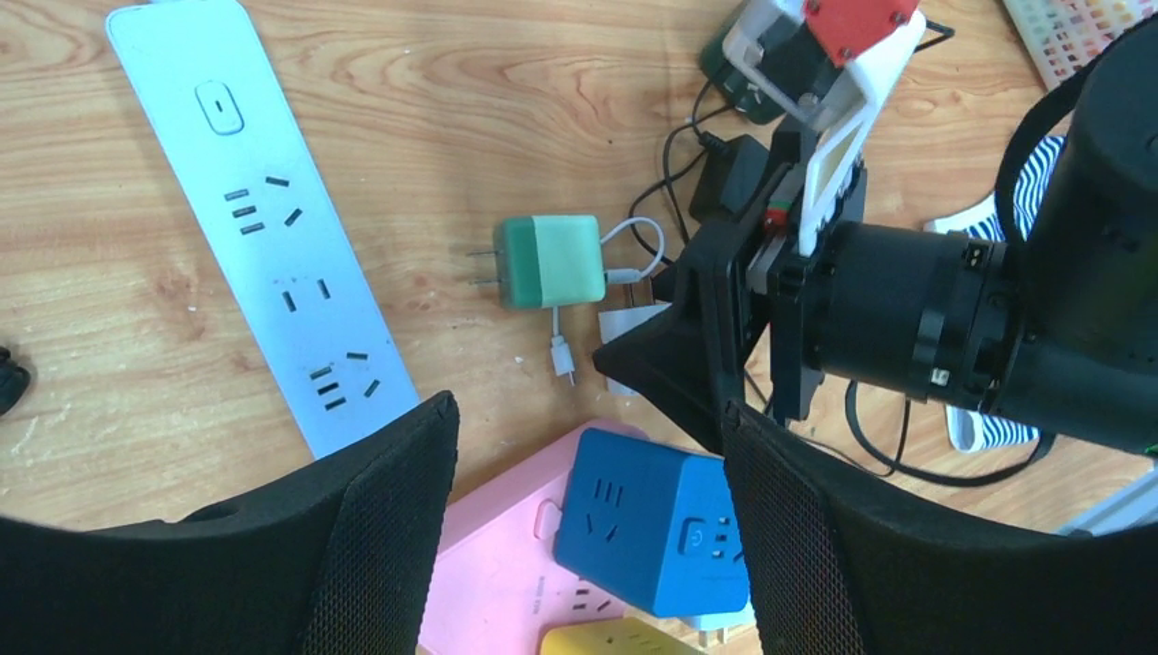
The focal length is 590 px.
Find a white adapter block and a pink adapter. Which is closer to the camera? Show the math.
White adapter block: pixel (186, 44), depth ≈ 20.0 cm
Pink adapter: pixel (504, 597), depth ≈ 23.5 cm
Compare the depths: 20.0 < 23.5
Closer: white adapter block
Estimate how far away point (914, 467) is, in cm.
41.7
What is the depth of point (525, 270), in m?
0.258
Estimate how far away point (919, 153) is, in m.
0.427
